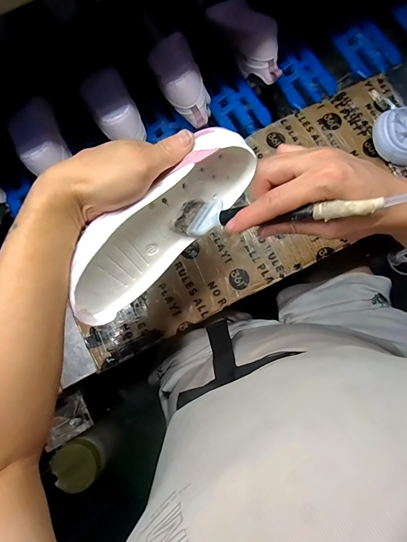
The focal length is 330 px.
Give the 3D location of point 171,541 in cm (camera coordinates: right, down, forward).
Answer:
(-1.6, 14.0, 17.1)

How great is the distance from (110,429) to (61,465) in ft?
0.377

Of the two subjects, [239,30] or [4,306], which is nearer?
[4,306]

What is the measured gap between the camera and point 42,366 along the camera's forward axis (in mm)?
270

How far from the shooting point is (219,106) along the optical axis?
2.091ft

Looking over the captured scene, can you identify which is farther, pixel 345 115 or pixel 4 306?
pixel 345 115

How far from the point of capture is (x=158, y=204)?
0.306 metres

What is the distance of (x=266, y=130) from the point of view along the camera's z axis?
0.579 meters

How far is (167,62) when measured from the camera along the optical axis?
1.864 ft

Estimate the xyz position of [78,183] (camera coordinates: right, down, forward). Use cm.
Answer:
(-9.7, -6.8, 25.6)

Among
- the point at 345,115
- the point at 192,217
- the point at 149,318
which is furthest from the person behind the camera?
the point at 345,115

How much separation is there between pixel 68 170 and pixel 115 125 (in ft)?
1.031

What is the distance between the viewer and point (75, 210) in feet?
0.881

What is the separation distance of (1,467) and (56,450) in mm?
359

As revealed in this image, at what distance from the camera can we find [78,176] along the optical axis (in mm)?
256

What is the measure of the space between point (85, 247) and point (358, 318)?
0.461m

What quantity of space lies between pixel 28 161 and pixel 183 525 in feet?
1.733

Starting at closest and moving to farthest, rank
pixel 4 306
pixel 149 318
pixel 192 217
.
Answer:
1. pixel 4 306
2. pixel 192 217
3. pixel 149 318

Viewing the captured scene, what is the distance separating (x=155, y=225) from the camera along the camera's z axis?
0.322 meters

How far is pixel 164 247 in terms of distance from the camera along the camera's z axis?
34.2 cm

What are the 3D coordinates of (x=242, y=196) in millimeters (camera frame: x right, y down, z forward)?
(40, -78, 341)

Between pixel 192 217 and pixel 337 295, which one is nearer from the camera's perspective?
pixel 192 217

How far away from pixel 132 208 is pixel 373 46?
2.176 ft
